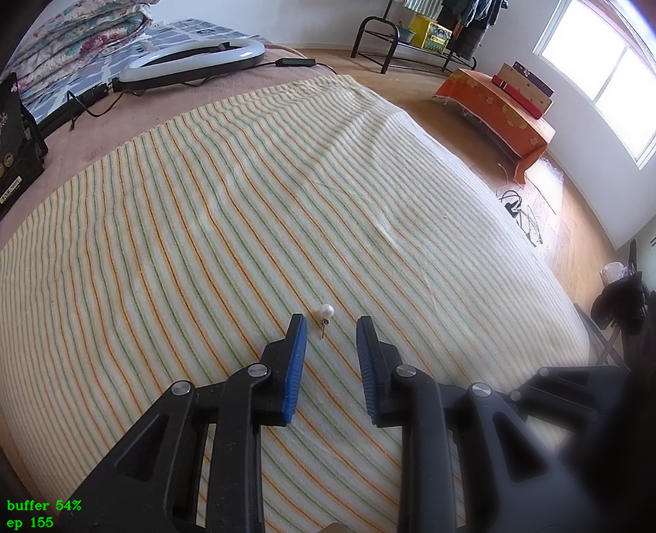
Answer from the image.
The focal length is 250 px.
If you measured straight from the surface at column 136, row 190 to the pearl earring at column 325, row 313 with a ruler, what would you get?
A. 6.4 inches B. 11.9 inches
A
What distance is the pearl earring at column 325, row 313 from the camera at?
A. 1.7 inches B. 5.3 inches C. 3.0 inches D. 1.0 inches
B
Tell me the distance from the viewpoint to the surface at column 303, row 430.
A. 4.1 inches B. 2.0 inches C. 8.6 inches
A
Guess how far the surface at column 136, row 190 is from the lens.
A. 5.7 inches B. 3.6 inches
A
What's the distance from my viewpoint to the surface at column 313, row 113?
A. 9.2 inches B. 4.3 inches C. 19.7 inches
A
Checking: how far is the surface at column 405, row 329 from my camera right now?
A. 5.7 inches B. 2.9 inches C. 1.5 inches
A
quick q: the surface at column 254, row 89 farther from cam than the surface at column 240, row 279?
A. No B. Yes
B
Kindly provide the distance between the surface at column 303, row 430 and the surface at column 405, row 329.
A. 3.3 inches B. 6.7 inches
A
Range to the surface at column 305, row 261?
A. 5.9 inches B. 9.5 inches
A
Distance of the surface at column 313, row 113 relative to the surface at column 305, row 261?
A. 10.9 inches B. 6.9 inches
B
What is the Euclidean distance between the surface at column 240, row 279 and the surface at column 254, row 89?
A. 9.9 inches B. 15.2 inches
A
